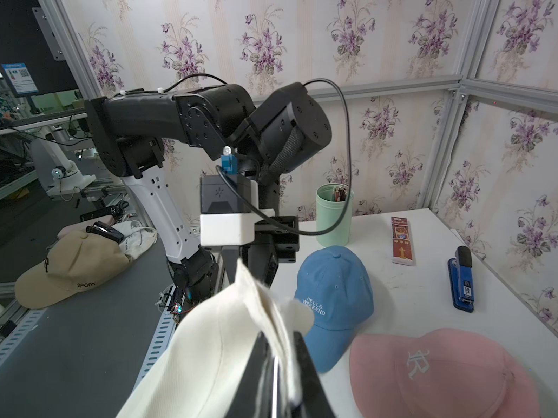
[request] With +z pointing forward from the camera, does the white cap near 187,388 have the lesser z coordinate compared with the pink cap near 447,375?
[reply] yes
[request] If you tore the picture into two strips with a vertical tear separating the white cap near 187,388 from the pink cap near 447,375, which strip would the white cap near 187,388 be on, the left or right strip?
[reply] left
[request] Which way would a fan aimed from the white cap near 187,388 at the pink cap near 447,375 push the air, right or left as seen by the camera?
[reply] right
